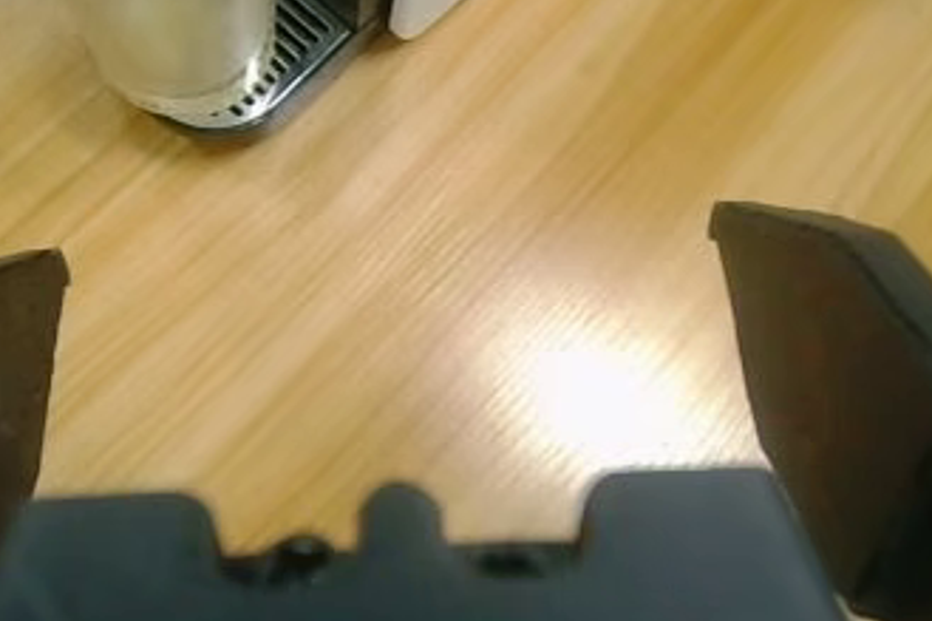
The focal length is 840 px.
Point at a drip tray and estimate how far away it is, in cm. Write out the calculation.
Pixel: (315, 41)
Endpoints: (225, 135), (323, 6)
Size in the image = √((323 - 225)² + (135 - 6)²) = 162 px
Physical size ≈ 6.3 cm
Depth = focal length · physical size / size in the image = 840 · 6.3 / 162 = 32.7 cm
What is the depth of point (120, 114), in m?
0.33
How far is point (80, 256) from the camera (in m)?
0.31
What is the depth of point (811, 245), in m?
0.10
